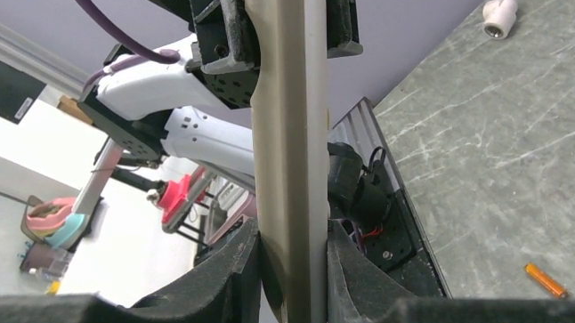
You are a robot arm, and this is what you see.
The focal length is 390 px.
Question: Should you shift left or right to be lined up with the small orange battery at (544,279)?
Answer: right

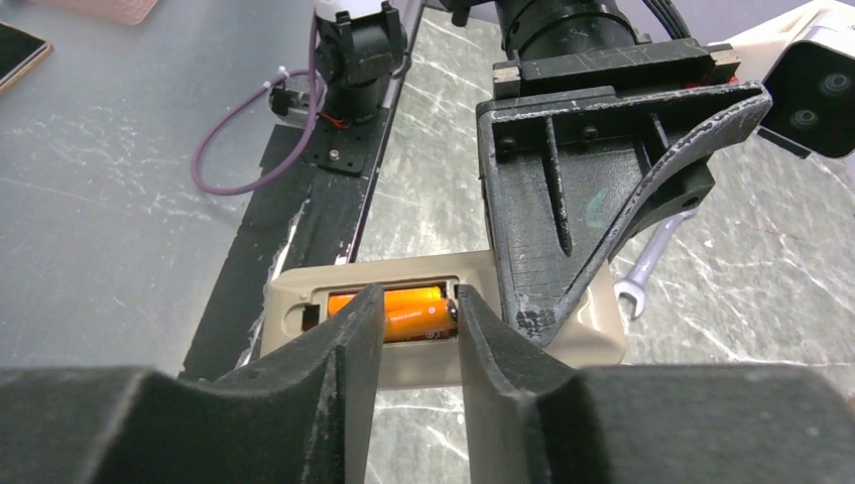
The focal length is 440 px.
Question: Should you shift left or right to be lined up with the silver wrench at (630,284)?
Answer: right

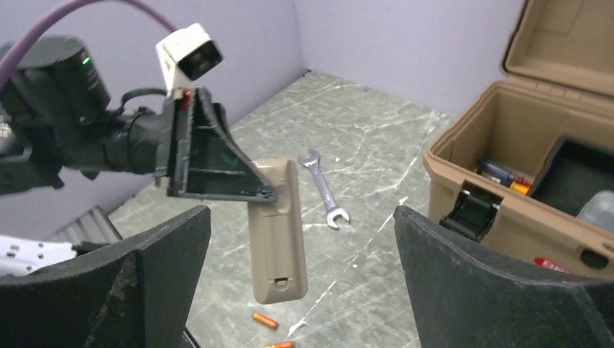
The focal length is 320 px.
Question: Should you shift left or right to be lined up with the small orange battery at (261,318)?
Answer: left

